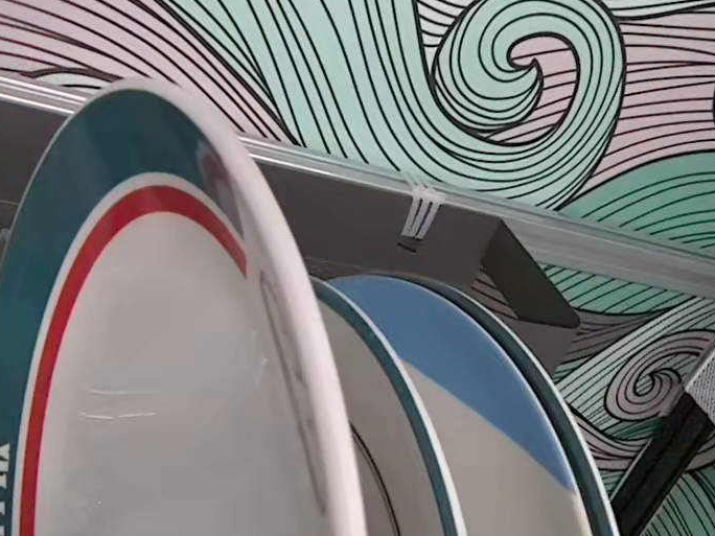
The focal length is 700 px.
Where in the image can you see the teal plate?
(152, 465)

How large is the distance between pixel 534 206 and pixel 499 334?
1.174 feet

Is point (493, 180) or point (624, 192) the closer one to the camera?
point (493, 180)

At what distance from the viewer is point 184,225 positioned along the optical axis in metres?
0.153

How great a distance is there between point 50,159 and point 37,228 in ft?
0.064

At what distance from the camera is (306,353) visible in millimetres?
87

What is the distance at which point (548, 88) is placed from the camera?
0.487m

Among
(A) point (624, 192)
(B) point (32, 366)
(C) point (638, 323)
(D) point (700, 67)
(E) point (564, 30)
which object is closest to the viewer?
(B) point (32, 366)

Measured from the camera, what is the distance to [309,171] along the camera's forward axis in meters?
0.435

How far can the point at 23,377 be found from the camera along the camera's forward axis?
0.665ft

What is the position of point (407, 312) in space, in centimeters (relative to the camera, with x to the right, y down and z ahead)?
(1.6, 1.2, 22.3)

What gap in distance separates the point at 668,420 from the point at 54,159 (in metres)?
0.695

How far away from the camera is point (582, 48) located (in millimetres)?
479

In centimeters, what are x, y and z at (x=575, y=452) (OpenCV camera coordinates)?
(5.4, 4.2, 17.9)

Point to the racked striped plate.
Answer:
[509,519]

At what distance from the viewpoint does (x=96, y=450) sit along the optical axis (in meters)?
0.186

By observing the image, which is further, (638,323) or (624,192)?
(638,323)

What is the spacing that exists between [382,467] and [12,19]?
333mm

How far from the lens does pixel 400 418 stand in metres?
0.163
